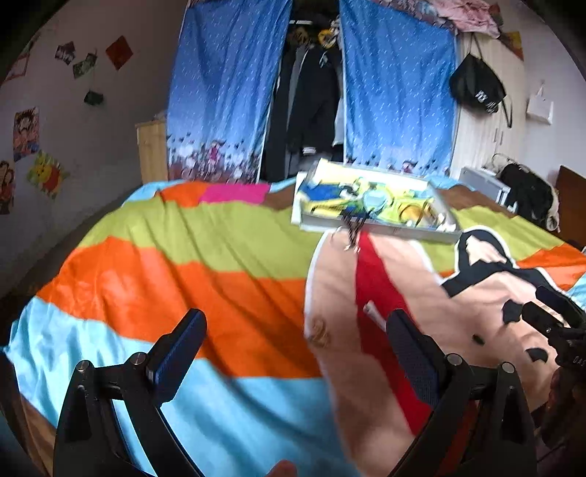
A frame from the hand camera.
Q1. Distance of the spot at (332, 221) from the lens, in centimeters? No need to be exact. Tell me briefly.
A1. Looking through the camera, the spot at (332, 221) is about 41cm away.

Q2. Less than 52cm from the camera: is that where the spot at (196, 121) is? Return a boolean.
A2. False

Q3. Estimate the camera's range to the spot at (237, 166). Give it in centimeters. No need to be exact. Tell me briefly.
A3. The spot at (237, 166) appears at a camera distance of 111cm.

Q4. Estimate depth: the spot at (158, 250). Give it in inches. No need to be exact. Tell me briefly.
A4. The distance from the camera to the spot at (158, 250) is 14in.

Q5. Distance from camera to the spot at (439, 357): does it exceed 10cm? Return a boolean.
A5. False

